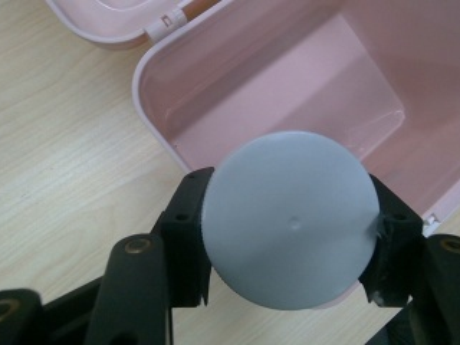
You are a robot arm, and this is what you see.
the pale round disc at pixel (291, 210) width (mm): 45
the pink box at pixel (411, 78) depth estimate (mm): 282
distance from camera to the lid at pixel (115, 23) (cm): 15.8
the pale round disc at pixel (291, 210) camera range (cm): 7.8
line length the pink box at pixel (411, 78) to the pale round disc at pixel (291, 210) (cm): 26.5
